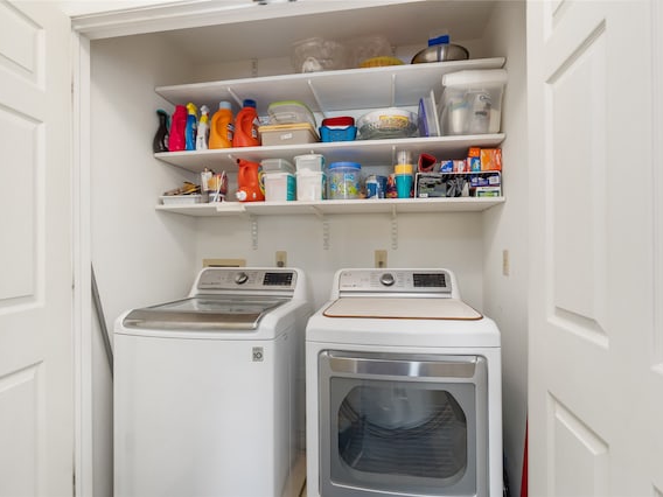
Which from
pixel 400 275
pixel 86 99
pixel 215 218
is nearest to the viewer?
pixel 86 99

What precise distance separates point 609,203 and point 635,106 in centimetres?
16

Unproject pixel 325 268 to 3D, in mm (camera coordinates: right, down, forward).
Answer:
(-41, 133, 2172)

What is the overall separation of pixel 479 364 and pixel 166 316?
123 cm

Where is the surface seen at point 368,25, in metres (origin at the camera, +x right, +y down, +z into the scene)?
(0.21, -1.26, 1.88)

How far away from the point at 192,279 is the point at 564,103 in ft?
7.16

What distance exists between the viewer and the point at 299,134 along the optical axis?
176 centimetres

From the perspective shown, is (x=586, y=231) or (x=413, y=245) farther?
(x=413, y=245)

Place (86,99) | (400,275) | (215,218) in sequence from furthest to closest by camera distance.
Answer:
(215,218), (400,275), (86,99)

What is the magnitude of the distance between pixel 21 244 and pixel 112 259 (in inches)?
20.0

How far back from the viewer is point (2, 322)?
1.01 m

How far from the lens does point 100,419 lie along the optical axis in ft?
4.99

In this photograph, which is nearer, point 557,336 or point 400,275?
point 557,336

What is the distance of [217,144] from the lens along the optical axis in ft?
6.15

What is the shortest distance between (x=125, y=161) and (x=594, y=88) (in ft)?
6.14

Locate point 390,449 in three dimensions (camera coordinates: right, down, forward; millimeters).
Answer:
(227, 774, 1283)

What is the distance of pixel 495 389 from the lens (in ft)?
3.78

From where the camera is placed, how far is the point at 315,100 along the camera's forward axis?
6.48 ft

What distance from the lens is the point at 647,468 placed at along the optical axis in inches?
20.2

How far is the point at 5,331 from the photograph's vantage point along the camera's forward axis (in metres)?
1.02

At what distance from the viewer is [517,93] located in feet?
4.66

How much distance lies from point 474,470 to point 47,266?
165 cm
